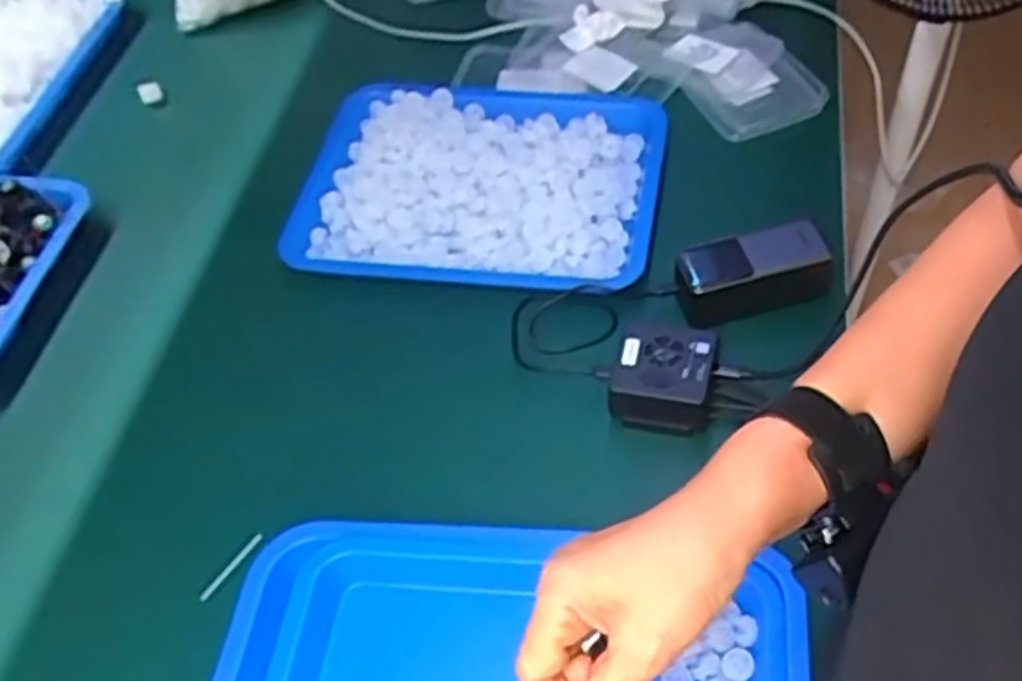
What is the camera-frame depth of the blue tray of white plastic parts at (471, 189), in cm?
81.5
